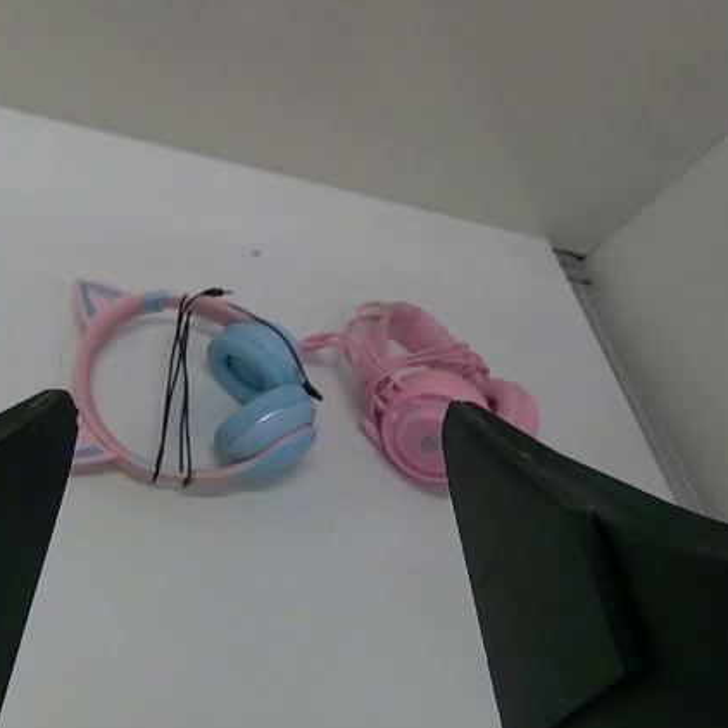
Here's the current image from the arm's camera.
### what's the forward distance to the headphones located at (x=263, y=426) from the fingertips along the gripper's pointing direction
20.3 centimeters

